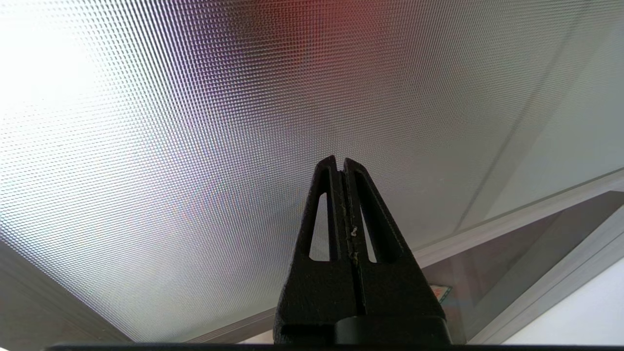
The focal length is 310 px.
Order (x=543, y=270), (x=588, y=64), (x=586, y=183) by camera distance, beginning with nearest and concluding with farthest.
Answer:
(x=588, y=64), (x=586, y=183), (x=543, y=270)

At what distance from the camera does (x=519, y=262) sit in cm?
52.7

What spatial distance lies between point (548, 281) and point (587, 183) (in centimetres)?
25.2

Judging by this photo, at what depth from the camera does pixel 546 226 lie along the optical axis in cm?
45.8

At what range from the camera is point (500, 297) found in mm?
627

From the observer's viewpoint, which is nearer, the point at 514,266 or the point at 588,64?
the point at 588,64

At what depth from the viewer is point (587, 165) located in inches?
14.76

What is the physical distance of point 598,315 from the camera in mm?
518

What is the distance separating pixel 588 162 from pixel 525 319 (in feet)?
1.531

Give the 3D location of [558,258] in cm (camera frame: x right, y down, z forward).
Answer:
(39.9, 13.5, 50.3)

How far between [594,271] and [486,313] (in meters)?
0.249

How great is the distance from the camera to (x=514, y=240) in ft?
1.604

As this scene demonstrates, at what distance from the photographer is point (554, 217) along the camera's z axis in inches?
17.44

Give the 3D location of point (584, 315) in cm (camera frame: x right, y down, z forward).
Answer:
(47.8, 24.6, 54.5)

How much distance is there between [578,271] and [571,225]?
0.430 feet

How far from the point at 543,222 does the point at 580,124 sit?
184mm

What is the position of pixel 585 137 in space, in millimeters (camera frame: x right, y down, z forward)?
(300, -41, 341)

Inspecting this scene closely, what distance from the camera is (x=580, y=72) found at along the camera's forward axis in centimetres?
28.1

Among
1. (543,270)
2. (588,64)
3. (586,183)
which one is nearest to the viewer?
(588,64)

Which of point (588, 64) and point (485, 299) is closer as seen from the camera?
point (588, 64)

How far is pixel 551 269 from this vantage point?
52.8cm

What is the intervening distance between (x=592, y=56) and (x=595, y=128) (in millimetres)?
101
